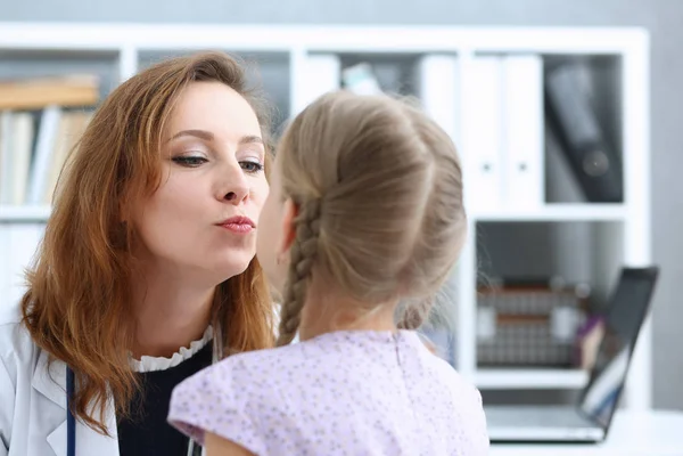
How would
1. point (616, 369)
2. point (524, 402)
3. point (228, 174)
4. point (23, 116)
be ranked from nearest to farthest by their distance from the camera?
point (228, 174) < point (616, 369) < point (23, 116) < point (524, 402)

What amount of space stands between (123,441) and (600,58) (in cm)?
185

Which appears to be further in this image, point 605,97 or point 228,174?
point 605,97

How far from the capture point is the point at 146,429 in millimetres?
1365

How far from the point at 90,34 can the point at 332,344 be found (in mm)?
1830

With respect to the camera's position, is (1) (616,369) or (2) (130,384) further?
(1) (616,369)

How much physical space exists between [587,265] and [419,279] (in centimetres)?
219

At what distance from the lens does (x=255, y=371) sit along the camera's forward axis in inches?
35.3

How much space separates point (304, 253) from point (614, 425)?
1330mm

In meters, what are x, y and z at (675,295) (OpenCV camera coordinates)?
(1.05, 0.21, 3.16)

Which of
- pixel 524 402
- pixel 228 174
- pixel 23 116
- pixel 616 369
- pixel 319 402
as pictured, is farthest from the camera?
pixel 524 402

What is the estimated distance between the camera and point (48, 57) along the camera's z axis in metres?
2.66

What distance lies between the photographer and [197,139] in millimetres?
1282

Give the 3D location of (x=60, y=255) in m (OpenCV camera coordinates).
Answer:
(-0.38, 0.04, 1.35)

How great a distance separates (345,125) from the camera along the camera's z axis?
912 millimetres

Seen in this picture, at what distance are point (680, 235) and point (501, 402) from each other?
2.54 ft

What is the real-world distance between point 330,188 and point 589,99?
193 cm

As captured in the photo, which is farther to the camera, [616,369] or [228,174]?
[616,369]

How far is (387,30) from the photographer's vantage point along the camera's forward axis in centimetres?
258

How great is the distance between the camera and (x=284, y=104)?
9.45 feet

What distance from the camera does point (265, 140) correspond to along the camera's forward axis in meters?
1.45

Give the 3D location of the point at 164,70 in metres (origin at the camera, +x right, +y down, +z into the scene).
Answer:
(-0.24, -0.21, 1.34)

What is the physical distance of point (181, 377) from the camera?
4.60 ft
